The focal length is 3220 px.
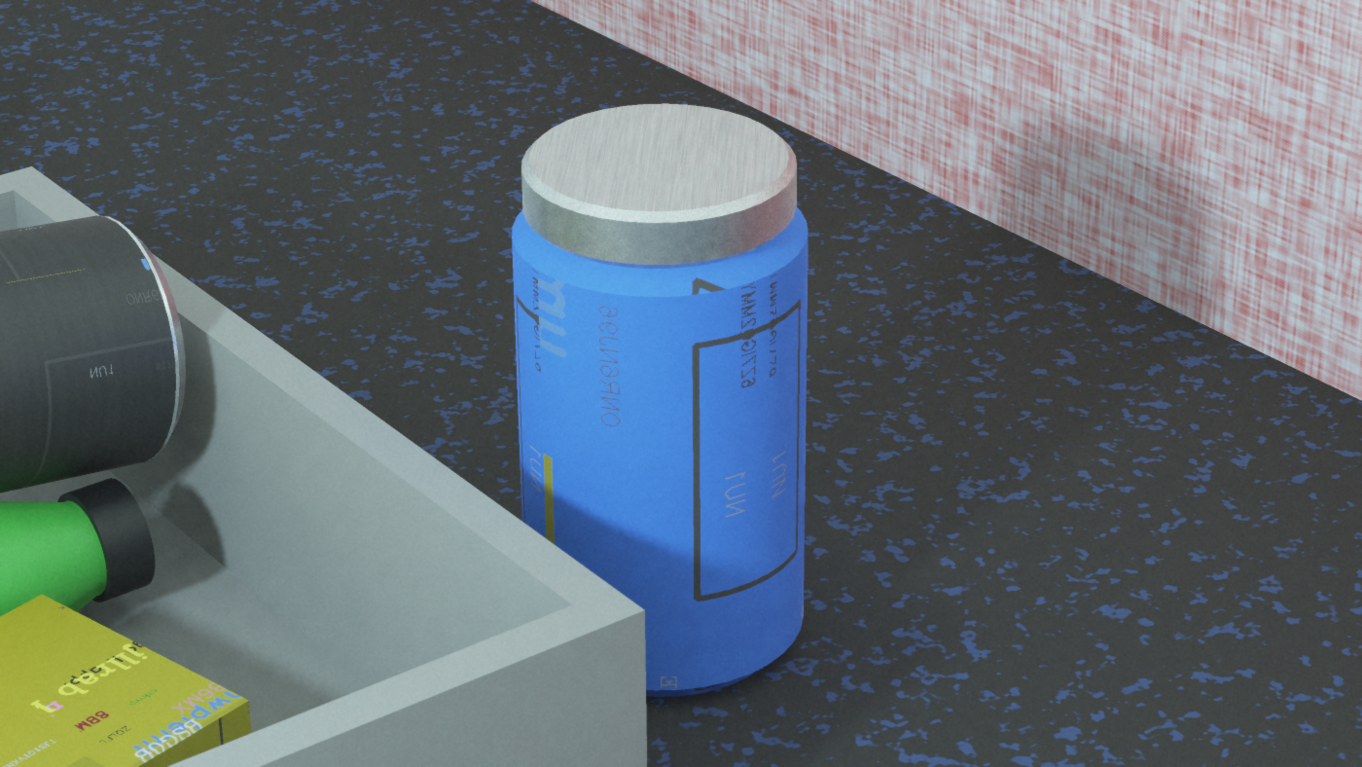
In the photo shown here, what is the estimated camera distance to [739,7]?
1140 millimetres

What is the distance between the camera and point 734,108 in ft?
3.778

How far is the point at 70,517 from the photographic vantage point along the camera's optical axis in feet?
2.721

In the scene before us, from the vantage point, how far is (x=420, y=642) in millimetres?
790

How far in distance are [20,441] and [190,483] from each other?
3.10 inches

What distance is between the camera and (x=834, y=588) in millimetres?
868

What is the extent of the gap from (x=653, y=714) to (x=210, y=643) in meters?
0.119

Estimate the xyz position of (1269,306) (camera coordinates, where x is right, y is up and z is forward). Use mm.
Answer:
(178, 23, 977)

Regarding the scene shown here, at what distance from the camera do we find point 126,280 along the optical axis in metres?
0.821

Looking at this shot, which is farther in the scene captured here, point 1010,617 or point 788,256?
point 1010,617

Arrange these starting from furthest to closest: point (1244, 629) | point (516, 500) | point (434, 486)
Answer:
point (516, 500) > point (1244, 629) > point (434, 486)

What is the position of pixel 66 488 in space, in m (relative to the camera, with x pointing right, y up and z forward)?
(-0.174, -0.030, 0.912)

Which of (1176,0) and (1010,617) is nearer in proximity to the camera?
(1010,617)

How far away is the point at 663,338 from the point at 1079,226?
0.300 meters

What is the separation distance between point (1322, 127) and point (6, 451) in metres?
0.389

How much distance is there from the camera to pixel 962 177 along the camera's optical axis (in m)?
1.072

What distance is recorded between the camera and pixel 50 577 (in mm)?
817

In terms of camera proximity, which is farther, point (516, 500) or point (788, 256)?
point (516, 500)

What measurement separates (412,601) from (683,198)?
0.393 ft

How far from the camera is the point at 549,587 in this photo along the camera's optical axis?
28.69 inches

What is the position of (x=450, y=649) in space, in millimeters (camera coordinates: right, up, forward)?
(-56, -64, 778)

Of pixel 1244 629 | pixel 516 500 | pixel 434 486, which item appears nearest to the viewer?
pixel 434 486

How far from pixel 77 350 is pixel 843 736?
0.705 feet
